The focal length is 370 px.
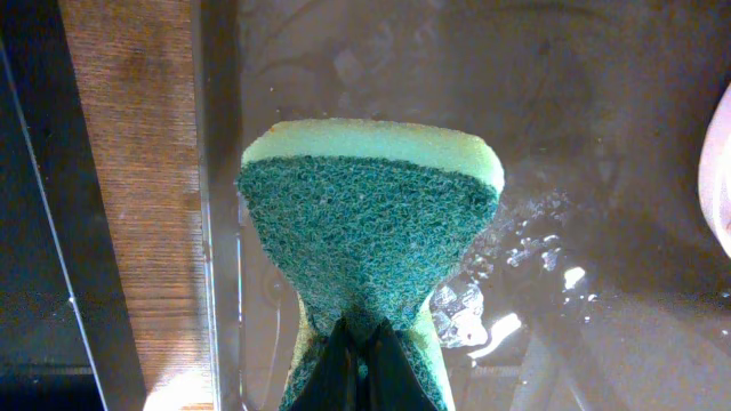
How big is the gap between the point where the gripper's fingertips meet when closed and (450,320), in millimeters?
139

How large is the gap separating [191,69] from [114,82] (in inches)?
1.37

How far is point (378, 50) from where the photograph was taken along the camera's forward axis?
165 millimetres

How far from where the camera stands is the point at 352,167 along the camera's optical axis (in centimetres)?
7.4

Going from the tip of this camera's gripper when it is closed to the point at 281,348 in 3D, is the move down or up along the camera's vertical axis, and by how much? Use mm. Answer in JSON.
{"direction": "down", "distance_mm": 51}

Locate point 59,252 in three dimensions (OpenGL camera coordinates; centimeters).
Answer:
(-12.0, -1.8, -14.4)

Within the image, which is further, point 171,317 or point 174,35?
point 171,317

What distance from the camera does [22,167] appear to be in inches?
6.81

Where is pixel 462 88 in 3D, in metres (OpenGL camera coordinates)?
(0.045, 0.055, -0.173)

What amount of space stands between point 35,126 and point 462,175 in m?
0.153

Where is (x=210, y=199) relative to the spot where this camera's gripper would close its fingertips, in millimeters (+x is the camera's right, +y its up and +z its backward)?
(-76, 37, -88)

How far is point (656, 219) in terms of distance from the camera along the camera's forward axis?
0.673ft

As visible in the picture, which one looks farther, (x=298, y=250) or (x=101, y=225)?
(x=101, y=225)

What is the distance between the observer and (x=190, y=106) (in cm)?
17.0

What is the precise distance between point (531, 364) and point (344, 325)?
20.3 cm

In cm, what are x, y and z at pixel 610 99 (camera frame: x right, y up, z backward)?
(11.9, 5.2, -17.9)

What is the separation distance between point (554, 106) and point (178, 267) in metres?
0.209

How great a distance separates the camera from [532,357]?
236 millimetres

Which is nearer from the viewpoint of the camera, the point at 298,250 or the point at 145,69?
the point at 298,250

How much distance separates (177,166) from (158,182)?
0.044 ft

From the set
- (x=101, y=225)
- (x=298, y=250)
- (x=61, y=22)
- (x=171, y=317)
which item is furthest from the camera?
(x=171, y=317)

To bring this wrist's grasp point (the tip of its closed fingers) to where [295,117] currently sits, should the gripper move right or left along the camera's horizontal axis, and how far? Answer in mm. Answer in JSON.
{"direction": "left", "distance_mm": 32}

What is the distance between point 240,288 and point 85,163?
3.71 inches

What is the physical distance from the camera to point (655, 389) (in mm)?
254

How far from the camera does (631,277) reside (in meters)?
0.218

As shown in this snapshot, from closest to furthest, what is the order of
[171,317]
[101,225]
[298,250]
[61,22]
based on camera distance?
[298,250] → [61,22] → [101,225] → [171,317]

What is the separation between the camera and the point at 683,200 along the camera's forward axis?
0.202 m
